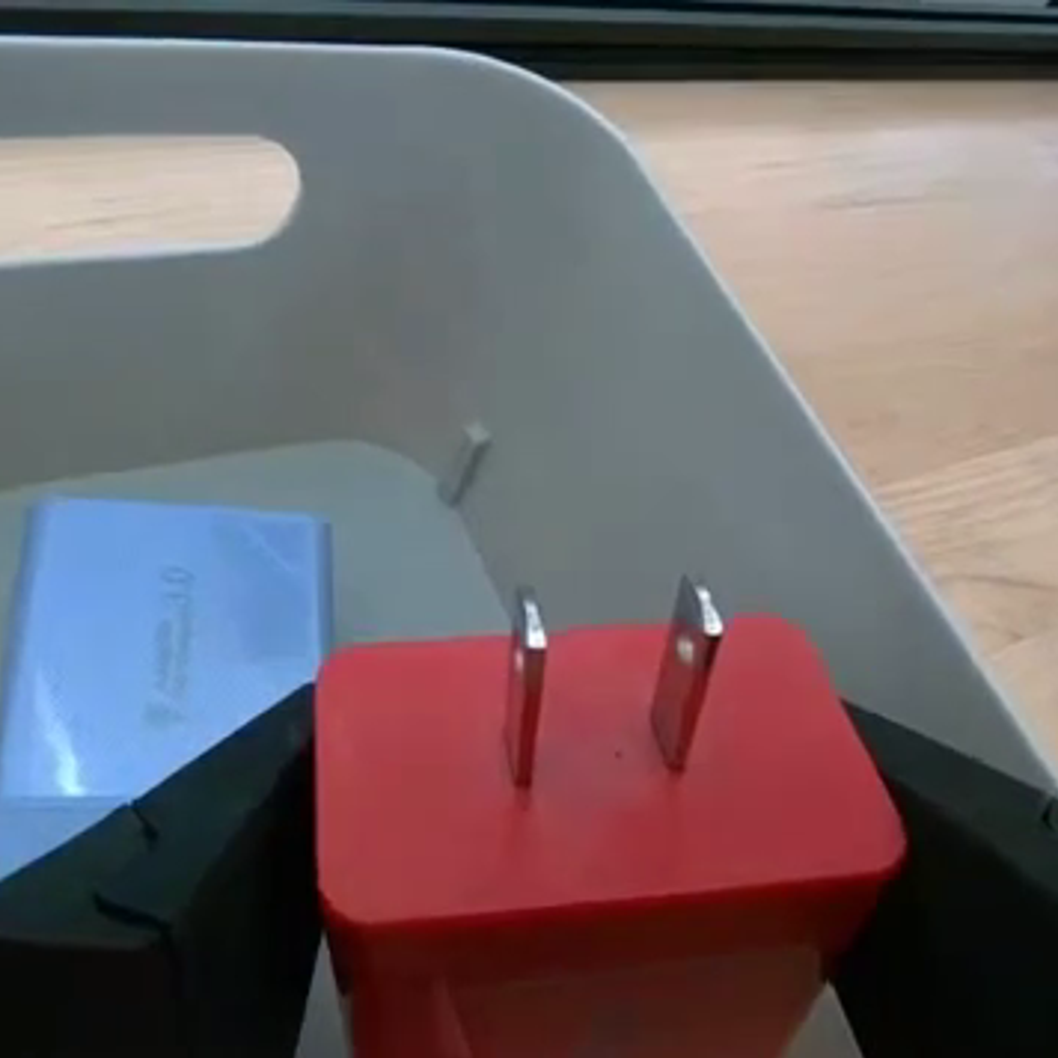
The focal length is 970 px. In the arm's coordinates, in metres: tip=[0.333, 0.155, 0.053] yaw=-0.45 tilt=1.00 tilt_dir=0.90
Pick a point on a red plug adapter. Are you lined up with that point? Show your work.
Red plug adapter: pixel (610, 836)
Where the gripper would land, going straight down: (545, 713)
Offset right in the picture ≈ -0.007 m (as if seen from straight overhead; perspective puts the point's pixel right of the landing spot)
Offset up in the picture ≈ -0.023 m
Picture right, in the arm's axes = (cos(yaw), sin(yaw)) = (cos(-0.45), sin(-0.45)) = (0.900, -0.435)
Picture up, in the arm's axes = (-sin(yaw), cos(yaw)) = (0.435, 0.900)
Move = offset right * picture right + offset up * picture up = -0.007 * (0.900, -0.435) + (-0.023) * (0.435, 0.900) = (-0.016, -0.018) m
Target = tip + move = (0.333, 0.155) + (-0.016, -0.018) = (0.317, 0.137) m
Distance to move = sqrt((-0.016)^2 + (-0.018)^2) = 0.024 m
Lined up (within 0.02 m)? 0.024 >= 0.02, so no
